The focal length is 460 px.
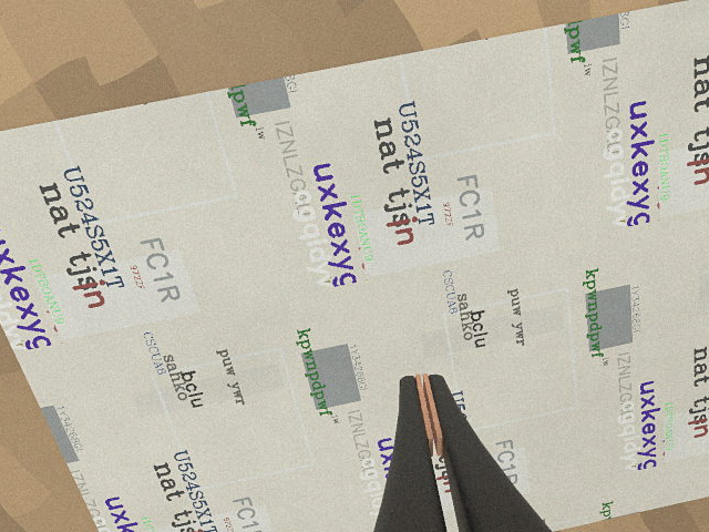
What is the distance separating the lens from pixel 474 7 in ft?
0.474

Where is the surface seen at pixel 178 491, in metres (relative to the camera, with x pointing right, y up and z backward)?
(-0.071, -0.093, -0.194)

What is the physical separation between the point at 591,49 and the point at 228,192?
13.2 centimetres

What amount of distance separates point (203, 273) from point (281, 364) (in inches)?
1.77

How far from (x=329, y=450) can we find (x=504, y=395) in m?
0.076

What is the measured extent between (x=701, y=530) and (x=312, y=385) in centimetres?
19.9

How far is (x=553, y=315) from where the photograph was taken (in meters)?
0.173

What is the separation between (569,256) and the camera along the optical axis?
0.166 metres

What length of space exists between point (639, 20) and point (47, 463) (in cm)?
27.2

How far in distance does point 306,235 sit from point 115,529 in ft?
0.489

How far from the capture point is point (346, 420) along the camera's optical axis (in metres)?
0.185

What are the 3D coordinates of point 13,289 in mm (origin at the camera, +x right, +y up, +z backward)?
(-118, -8, -171)

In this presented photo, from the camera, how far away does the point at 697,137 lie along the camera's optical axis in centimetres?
15.4

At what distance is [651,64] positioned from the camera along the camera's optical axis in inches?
5.82

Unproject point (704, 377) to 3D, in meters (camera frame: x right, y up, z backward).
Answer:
(0.148, -0.047, -0.180)

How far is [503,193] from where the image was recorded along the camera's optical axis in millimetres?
160

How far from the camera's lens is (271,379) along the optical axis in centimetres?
18.0

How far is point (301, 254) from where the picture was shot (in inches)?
6.56
